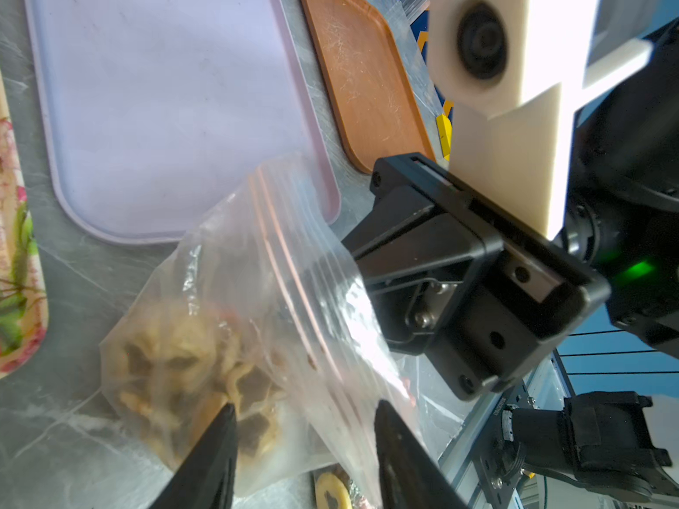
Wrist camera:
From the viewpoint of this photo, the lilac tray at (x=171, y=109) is 20cm away.
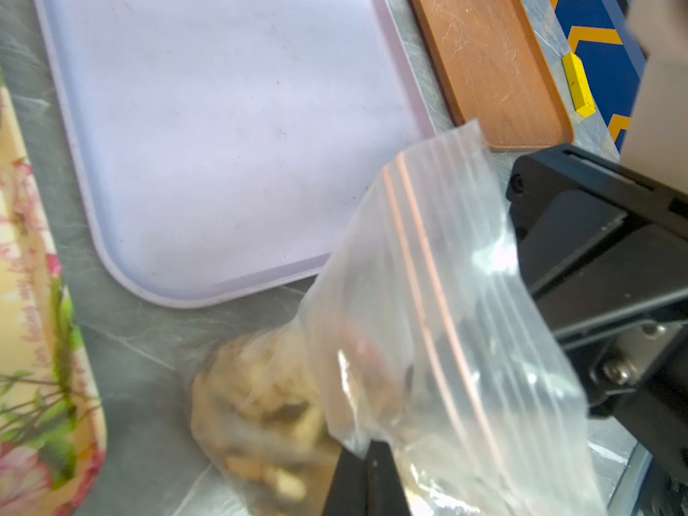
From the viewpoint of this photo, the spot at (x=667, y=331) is 9cm away.
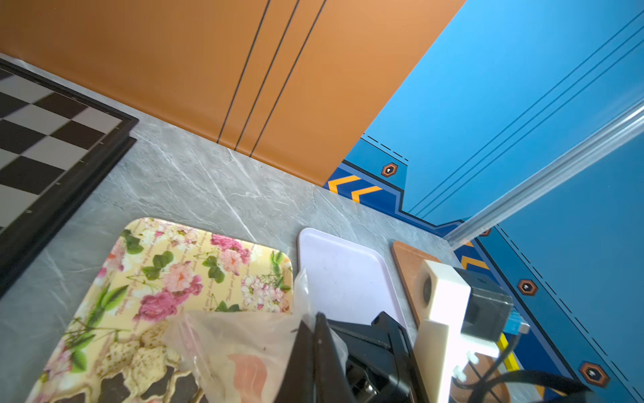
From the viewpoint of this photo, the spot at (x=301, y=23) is 36cm away.
